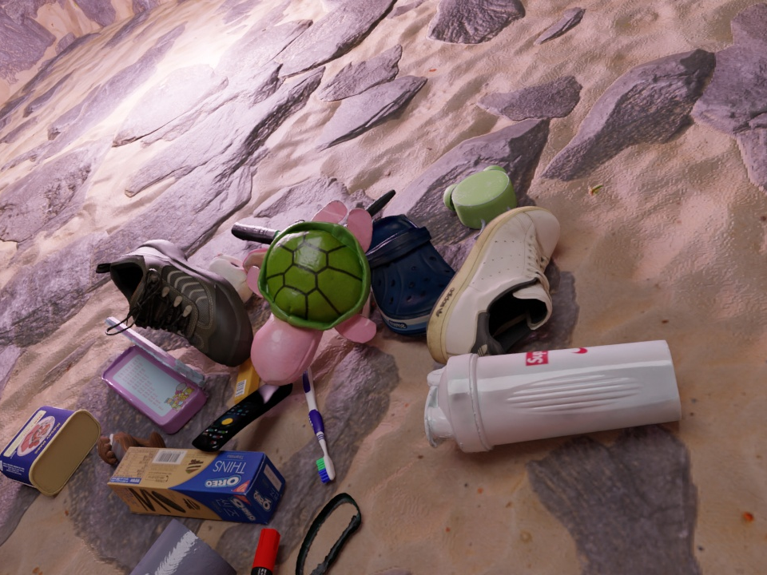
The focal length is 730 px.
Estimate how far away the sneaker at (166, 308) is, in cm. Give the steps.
Edges: (97, 264), (243, 362)
Actual size parallel to the image plane ≈ 22.8 cm
Apparent size = √((243 − 97)² + (362 − 264)²) = 176 px
Depth = focal length × actual size / apparent size = 730 × 22.8 / 176 = 94.6 cm
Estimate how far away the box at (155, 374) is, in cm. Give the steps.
Edges: (121, 333), (206, 401)
Actual size parallel to the image plane ≈ 15.0 cm
Apparent size = √((206 − 121)² + (401 − 333)²) = 109 px
Depth = focal length × actual size / apparent size = 730 × 15.0 / 109 = 100.5 cm
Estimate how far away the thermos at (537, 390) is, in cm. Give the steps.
Edges: (424, 406), (677, 388)
Actual size parallel to the image plane ≈ 23.8 cm
Apparent size = √((677 − 424)² + (406 − 388)²) = 254 px
Depth = focal length × actual size / apparent size = 730 × 23.8 / 254 = 68.4 cm
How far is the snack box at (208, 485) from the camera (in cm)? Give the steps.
Edges: (109, 479), (284, 490)
Actual size parallel to the image plane ≈ 19.7 cm
Apparent size = √((284 − 109)² + (490 − 479)²) = 175 px
Depth = focal length × actual size / apparent size = 730 × 19.7 / 175 = 82.2 cm
